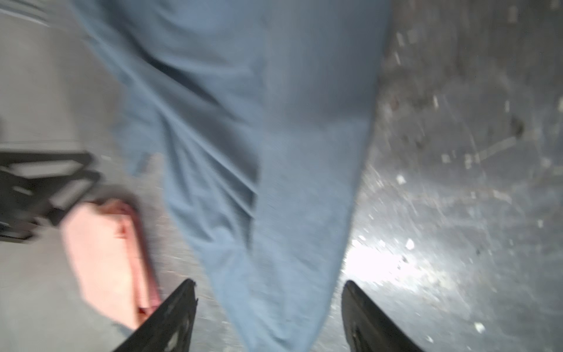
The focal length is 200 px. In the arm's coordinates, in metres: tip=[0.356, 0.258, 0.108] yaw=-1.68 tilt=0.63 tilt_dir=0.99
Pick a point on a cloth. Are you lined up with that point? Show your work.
Cloth: at (102, 238)
Spot straight below the gripper: (326, 218)
Error right in the picture ≈ -0.400 m
Error up in the picture ≈ -0.113 m
Picture right, in the arm's axes = (cos(yaw), sin(yaw)) = (cos(-1.68), sin(-1.68)) = (-0.109, -0.994)
Picture up, in the arm's axes = (-sin(yaw), cos(yaw)) = (0.994, -0.109)
Move = error right × picture right + error up × picture up = -0.400 × (-0.109, -0.994) + (-0.113) × (0.994, -0.109) = (-0.069, 0.410) m
Goal = tip + move = (0.356, 0.258) + (-0.069, 0.410) = (0.287, 0.668) m
Distance to move = √((-0.069)² + 0.410²) = 0.416 m
Lined up (within 0.02 m)? 0.416 ≥ 0.02, so no
